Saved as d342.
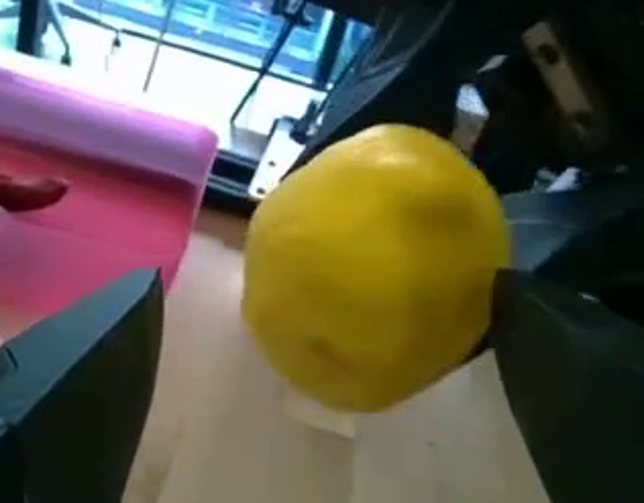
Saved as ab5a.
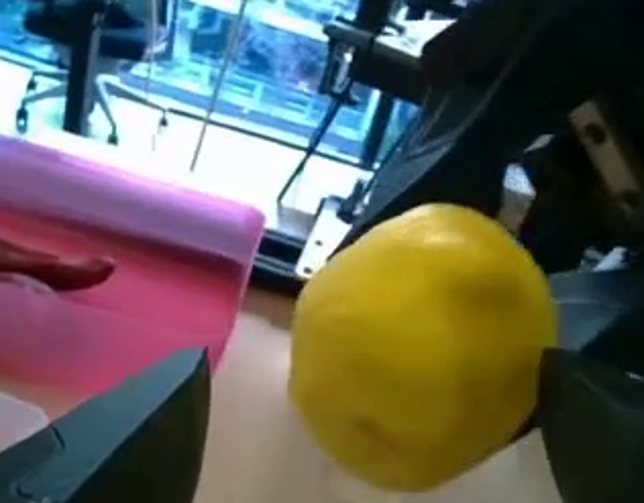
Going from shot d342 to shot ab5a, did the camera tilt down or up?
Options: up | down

up

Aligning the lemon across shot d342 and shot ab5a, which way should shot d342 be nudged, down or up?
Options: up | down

down

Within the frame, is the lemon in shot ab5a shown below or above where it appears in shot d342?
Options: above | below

below

